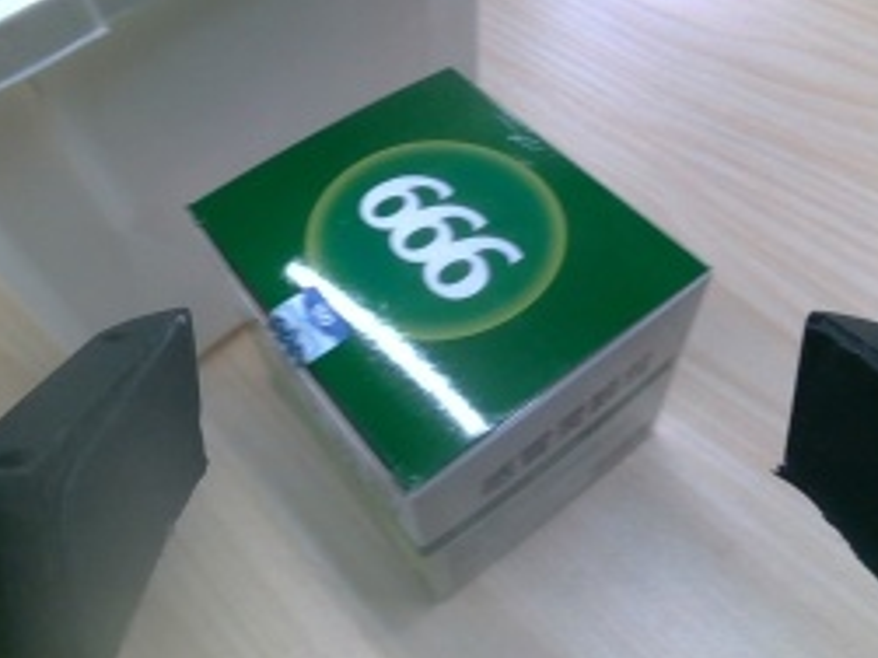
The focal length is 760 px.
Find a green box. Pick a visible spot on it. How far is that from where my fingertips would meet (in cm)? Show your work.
Where the fingertips would meet: pixel (485, 344), depth ≈ 11.2 cm
Green box: pixel (473, 299), depth ≈ 14.9 cm
Ahead = object depth - fingertip depth = 14.9 - 11.2 = 3.7 cm
Right of the fingertips ≈ 0.1 cm
Down from the fingertips ≈ -0.7 cm
Straight-line distance = √(ahead² + right² + down²) = √(3.7² + 0.1² + (-0.7)²) = 3.8 cm
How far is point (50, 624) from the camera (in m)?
0.07
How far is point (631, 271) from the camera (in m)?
0.15
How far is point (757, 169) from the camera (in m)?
0.26
